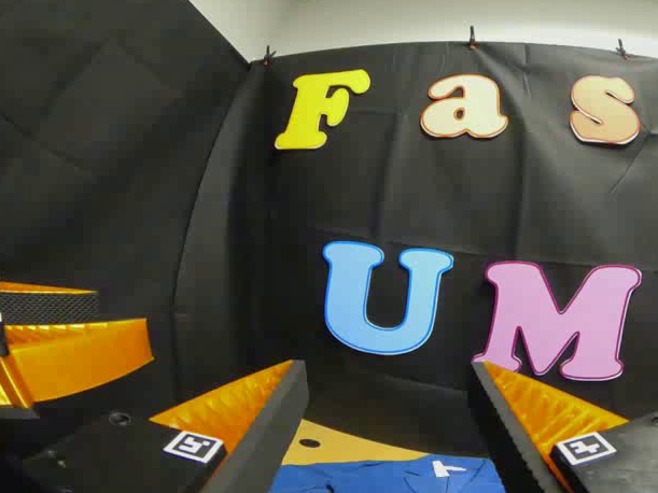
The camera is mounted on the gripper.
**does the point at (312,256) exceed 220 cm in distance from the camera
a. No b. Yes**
a. No

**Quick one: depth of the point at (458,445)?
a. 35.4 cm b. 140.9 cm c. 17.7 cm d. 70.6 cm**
d. 70.6 cm

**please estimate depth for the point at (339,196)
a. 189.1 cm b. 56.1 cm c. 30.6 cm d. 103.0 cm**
d. 103.0 cm

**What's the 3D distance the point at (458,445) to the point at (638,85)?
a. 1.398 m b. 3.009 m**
a. 1.398 m

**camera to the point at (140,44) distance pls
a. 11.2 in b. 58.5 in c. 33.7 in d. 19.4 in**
c. 33.7 in

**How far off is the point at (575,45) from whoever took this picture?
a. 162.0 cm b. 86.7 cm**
b. 86.7 cm

